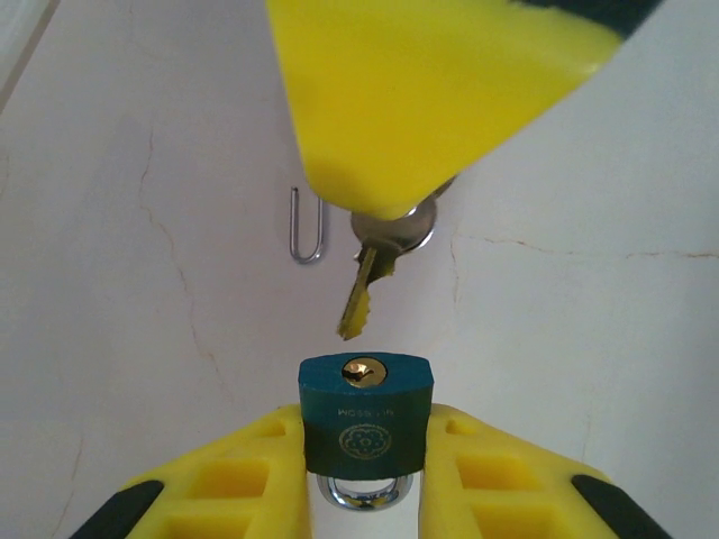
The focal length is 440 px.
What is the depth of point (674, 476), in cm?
17.4
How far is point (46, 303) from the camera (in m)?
0.333
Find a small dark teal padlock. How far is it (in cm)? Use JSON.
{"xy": [365, 418], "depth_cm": 7.9}
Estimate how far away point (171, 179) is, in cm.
32.4
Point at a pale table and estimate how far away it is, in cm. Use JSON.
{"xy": [135, 292], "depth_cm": 30.4}
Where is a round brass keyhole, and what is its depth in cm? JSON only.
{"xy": [362, 371], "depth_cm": 8.2}
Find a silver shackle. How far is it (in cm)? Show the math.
Position in the image: (356, 496)
Edge pixels: (323, 494), (407, 493)
Size in the image = sqrt((407 - 323)^2 + (494 - 493)^2) = 84 px
Physical size: about 1.7 cm
Depth = focal length * physical size / size in the image = 440 * 1.7 / 84 = 8.9 cm
